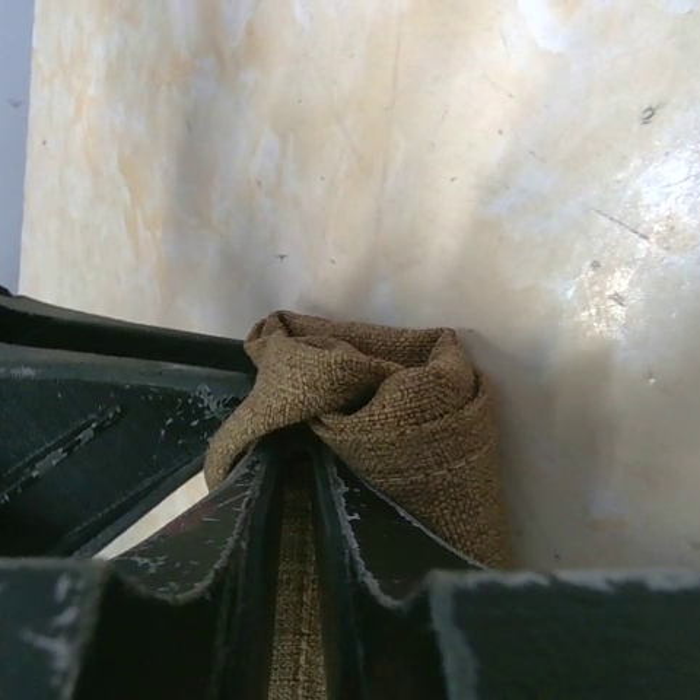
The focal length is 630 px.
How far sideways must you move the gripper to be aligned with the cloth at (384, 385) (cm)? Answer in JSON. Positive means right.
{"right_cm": 1.7}
